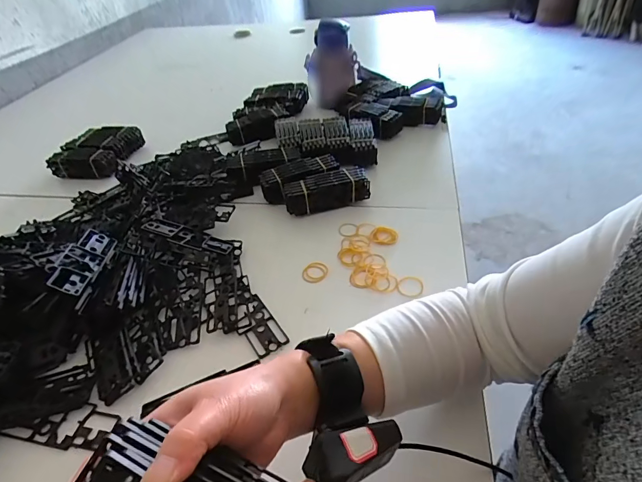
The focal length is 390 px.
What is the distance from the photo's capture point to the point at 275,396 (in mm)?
241

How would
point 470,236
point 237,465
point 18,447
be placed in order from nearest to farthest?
point 237,465 < point 18,447 < point 470,236

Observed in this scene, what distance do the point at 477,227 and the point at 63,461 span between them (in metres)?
1.649

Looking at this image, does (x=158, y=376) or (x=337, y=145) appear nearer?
(x=158, y=376)

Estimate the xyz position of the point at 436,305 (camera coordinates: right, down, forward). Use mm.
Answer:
(100, 56, 335)

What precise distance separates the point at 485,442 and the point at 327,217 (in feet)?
1.170

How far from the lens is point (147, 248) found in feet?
1.708

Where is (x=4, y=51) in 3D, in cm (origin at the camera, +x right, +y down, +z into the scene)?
(-93.7, -56.2, 114.0)

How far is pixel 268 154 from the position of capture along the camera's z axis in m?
0.681

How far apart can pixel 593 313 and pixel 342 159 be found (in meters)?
0.486

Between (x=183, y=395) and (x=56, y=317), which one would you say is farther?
(x=56, y=317)

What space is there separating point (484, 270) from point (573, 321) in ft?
4.519

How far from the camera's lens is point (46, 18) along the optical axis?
1.263m

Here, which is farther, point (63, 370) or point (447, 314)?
point (63, 370)

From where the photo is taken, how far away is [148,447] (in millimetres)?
194

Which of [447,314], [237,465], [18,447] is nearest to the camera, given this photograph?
[237,465]

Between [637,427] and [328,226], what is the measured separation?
0.423m

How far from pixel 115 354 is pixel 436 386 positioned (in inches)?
13.08

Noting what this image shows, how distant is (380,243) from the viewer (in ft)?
1.753

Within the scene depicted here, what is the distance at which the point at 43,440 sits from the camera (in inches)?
14.79

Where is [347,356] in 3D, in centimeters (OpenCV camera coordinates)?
(1.9, 8.5, 28.4)

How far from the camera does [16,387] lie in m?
0.390

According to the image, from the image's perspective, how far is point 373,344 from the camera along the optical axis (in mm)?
298
